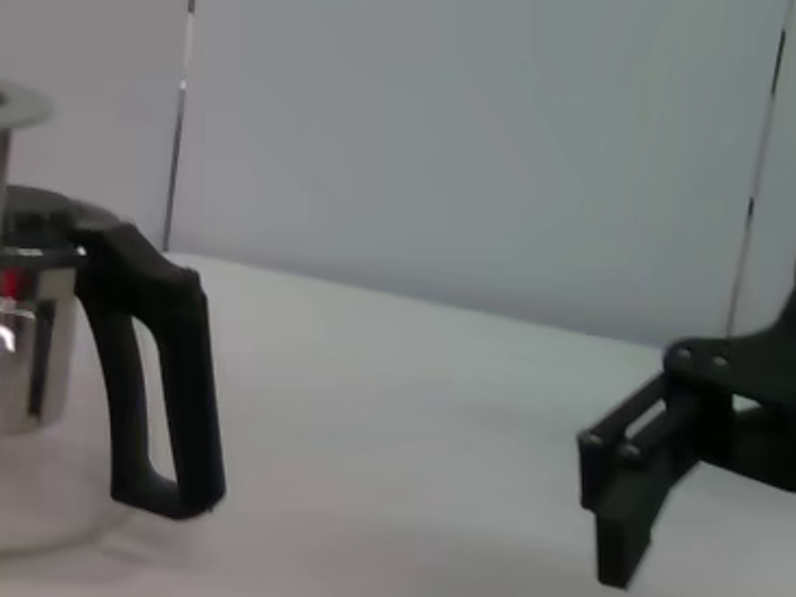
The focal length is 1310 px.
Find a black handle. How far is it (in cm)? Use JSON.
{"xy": [126, 286], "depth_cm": 47.0}
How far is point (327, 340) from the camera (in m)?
0.77
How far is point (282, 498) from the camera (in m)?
0.56
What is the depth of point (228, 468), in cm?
58.1
